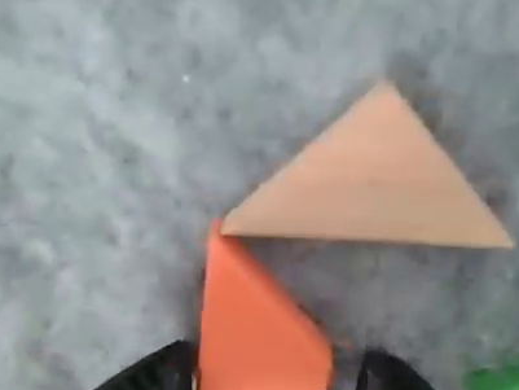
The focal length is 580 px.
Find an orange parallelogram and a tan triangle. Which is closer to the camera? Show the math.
Orange parallelogram: pixel (262, 380), depth ~ 11.3 cm
Tan triangle: pixel (365, 195), depth ~ 9.2 cm
Compare the depths: 9.2 < 11.3
Answer: tan triangle
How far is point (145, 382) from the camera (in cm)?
10.8
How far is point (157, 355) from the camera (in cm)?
11.1
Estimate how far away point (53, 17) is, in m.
0.08
